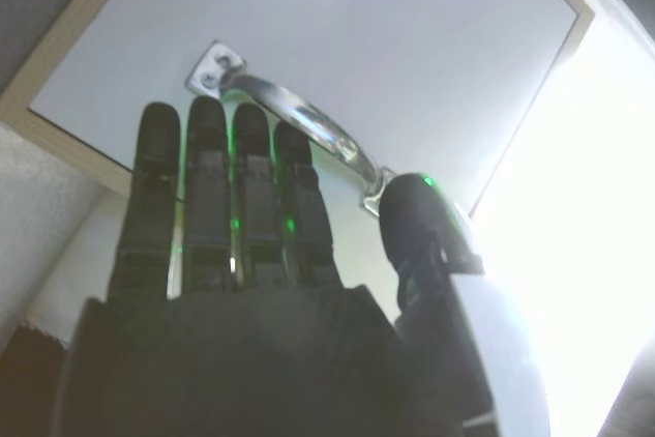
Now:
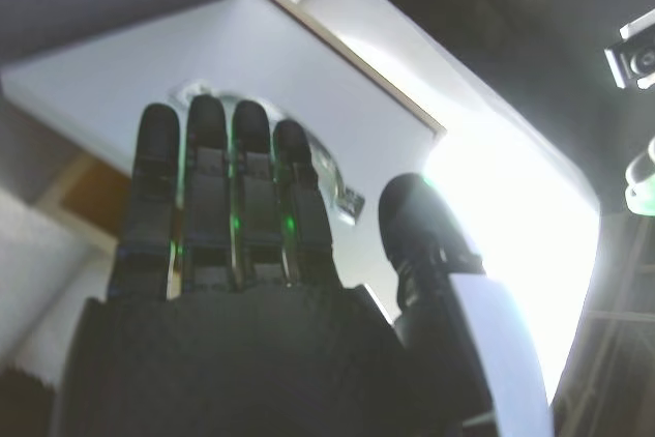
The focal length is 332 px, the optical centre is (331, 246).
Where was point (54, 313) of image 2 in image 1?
[64, 264]
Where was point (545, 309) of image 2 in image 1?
[636, 269]
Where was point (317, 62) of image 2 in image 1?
out of view
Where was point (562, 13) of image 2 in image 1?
out of view
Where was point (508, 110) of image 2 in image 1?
[621, 14]
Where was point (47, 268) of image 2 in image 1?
[42, 211]
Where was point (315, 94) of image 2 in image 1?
out of view
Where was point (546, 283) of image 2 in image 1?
[641, 238]
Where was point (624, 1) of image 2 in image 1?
out of view
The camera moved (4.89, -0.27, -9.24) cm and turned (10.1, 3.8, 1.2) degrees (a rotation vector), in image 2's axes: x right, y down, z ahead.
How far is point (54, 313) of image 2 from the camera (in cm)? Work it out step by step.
Same point in image 1: (64, 264)
Lens distortion: too large to triangulate
Depth by eye: about 40.2 cm
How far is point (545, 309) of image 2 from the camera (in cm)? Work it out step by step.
Same point in image 1: (636, 269)
Lens distortion: too large to triangulate
Depth by eye: about 60.8 cm
